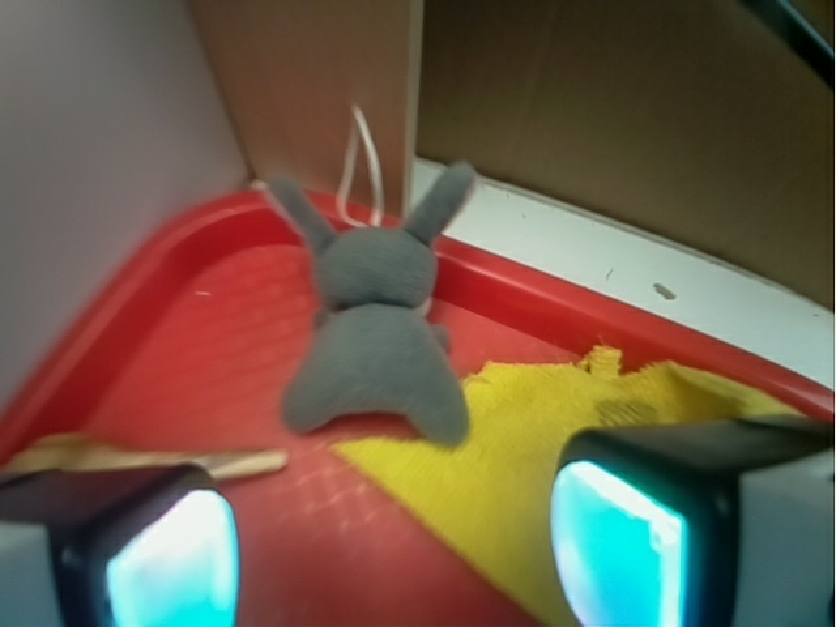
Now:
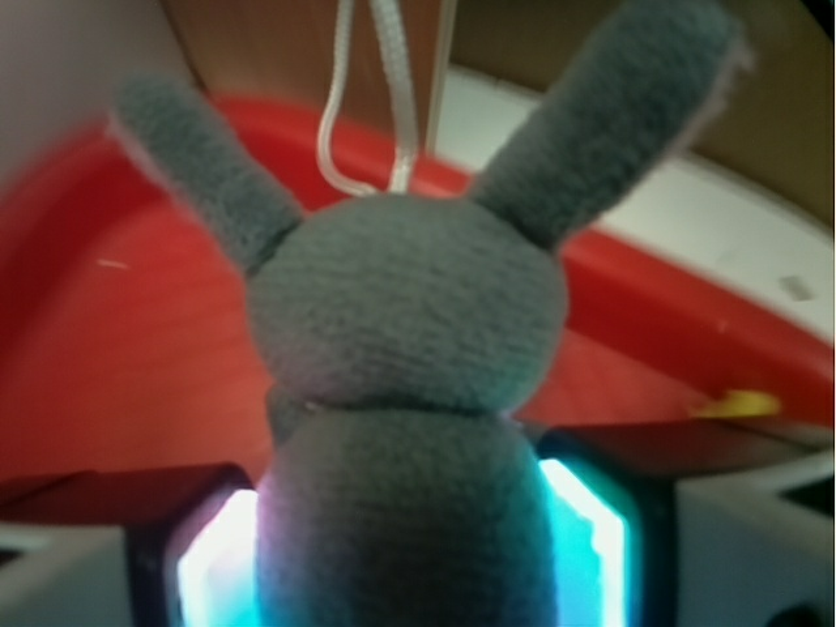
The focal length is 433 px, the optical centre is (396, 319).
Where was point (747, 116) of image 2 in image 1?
[609, 175]
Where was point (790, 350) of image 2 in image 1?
[634, 330]
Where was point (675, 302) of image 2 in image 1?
[552, 302]
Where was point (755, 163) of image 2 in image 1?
[623, 206]
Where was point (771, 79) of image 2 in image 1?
[619, 149]
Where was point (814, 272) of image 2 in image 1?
[678, 280]
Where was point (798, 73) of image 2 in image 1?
[637, 144]
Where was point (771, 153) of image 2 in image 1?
[631, 198]
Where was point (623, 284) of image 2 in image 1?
[520, 293]
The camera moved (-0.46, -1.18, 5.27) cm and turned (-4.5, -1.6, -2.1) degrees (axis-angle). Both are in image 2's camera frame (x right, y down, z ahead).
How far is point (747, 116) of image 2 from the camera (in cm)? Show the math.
Same point in image 1: (609, 175)
Lens distortion: too large to triangulate
Depth by eye ≈ 10.8 cm
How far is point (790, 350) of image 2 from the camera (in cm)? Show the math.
Same point in image 1: (634, 330)
Lens distortion: too large to triangulate
Depth by eye ≈ 9.1 cm
